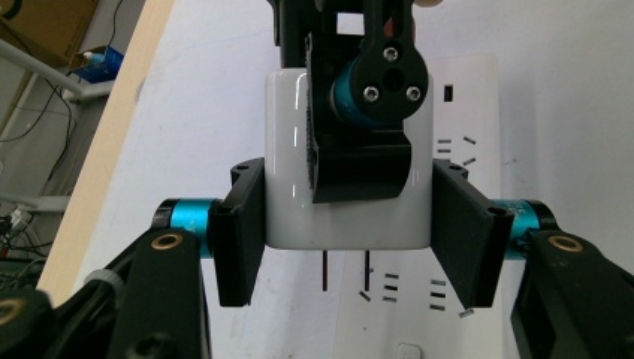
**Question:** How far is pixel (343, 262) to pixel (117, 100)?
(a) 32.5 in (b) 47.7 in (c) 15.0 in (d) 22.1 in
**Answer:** (c) 15.0 in

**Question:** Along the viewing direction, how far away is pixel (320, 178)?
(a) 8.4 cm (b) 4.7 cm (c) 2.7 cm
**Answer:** (a) 8.4 cm

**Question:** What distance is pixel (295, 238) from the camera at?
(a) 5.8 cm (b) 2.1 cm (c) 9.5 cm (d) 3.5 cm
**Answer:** (c) 9.5 cm

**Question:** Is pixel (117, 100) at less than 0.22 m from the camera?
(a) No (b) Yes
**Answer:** (a) No

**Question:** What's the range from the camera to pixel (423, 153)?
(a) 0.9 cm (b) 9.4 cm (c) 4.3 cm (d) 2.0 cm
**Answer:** (b) 9.4 cm

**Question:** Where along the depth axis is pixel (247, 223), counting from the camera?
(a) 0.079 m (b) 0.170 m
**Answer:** (a) 0.079 m

